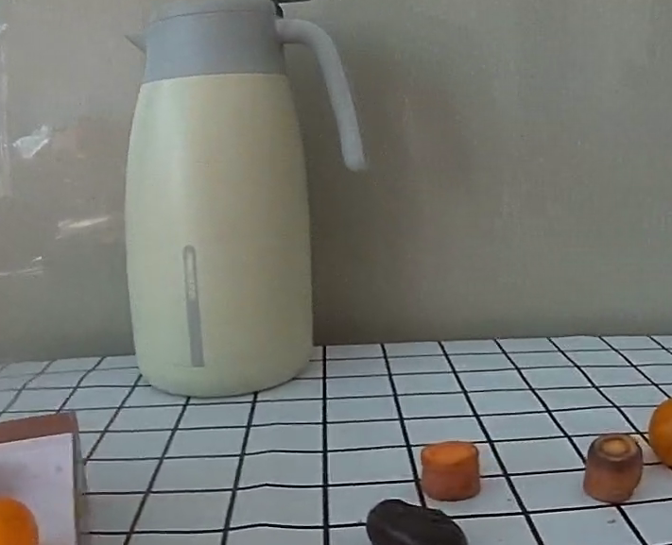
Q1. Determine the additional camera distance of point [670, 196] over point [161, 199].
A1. 5.2 inches.

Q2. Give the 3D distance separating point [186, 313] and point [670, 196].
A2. 16.8 inches.

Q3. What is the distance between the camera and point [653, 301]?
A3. 23.7 inches.

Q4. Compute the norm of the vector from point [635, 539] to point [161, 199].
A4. 13.6 inches.

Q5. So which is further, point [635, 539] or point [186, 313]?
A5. Point [186, 313].

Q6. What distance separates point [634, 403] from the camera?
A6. 17.0 inches.

